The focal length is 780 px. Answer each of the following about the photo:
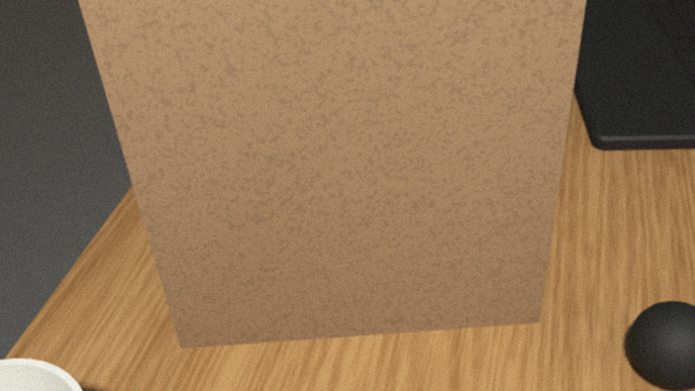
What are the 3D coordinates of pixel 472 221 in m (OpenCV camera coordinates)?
(0.061, 0.013, 0.386)

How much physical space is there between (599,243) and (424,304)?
0.130 metres

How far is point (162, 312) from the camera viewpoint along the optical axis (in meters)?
0.457

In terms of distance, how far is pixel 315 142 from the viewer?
1.147ft

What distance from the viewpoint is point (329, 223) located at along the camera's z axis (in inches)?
15.02

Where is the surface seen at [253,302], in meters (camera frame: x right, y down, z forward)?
(-0.050, 0.057, 0.415)

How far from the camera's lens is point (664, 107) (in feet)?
1.858

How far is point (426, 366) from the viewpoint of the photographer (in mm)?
419

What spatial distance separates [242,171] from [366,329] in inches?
5.05

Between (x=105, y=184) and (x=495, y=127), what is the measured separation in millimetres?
1707

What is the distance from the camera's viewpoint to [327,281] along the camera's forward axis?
40.7cm

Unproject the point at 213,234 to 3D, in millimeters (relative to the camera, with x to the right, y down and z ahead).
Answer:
(-66, 19, 382)

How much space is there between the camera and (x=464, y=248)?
1.303ft

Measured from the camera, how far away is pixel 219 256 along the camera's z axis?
0.391 m

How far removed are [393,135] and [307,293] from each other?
0.357 ft

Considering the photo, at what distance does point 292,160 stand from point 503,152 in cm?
9.7

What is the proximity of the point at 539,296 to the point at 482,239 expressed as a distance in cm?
5.6

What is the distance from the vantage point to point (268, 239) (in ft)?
1.267
